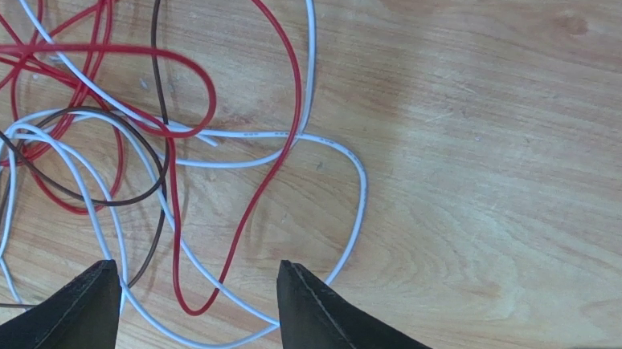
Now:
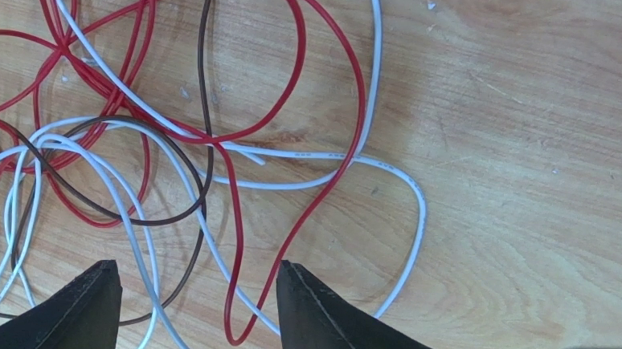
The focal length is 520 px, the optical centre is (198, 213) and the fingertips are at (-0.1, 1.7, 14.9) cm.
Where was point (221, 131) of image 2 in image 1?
[178, 117]
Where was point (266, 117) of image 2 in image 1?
[213, 99]
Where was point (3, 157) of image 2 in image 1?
out of view
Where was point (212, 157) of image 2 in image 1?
[171, 142]
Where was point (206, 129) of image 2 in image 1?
[162, 116]
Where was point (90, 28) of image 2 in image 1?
[58, 29]
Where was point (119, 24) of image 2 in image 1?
[83, 24]
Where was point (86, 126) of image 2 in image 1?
[55, 117]
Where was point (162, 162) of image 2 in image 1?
[127, 149]
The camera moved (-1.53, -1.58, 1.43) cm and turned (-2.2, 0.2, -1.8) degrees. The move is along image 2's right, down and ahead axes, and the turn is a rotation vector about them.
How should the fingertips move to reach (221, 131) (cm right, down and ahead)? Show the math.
In image 1: (178, 117)
Lens distortion: small
Corrected for the turn = (178, 117) rotated by (2.2, -0.2, 1.8) degrees = (179, 96)
Shift in x = 179 - 221 = -42 px
Pixels from centre = 179 - 198 = -19 px
Depth = (focal length · move right - pixels from centre · move ahead) / shift = (520 · (-1.53) - (-19) · 1.43) / (-42) = (-795.6 - (-27.17)) / (-42) = -768.43 / (-42) = 18.3 cm
Right of the camera = (x - centre x) · depth / focal length = (221 - 198) · 18.3 / 520 = 0.8 cm
Down from the camera = (y - centre y) · depth / focal length = (131 - 213) · 18.3 / 520 = -2.9 cm
Offset = (right, down, depth) - fingertips = (0.8, -2.9, 18.3) - (-0.1, 1.7, 14.9) = (0.9, -4.6, 3.4) cm
Between the fingers? no
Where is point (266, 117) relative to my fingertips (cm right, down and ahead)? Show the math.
In image 1: (213, 99)
Lens distortion: small
Corrected for the turn = (213, 99) rotated by (2.2, -0.2, 1.8) degrees = (215, 78)
Shift in x = 215 - 266 = -51 px
Pixels from centre = 215 - 198 = 17 px
Depth = (focal length · move right - pixels from centre · move ahead) / shift = (520 · (-1.53) - 17 · 1.43) / (-51) = (-795.6 - 24.31) / (-51) = -819.91 / (-51) = 16.1 cm
Right of the camera = (x - centre x) · depth / focal length = (266 - 198) · 16.1 / 520 = 2.1 cm
Down from the camera = (y - centre y) · depth / focal length = (117 - 213) · 16.1 / 520 = -3.0 cm
Offset = (right, down, depth) - fingertips = (2.1, -3.0, 16.1) - (-0.1, 1.7, 14.9) = (2.2, -4.7, 1.2) cm
Between the fingers? no
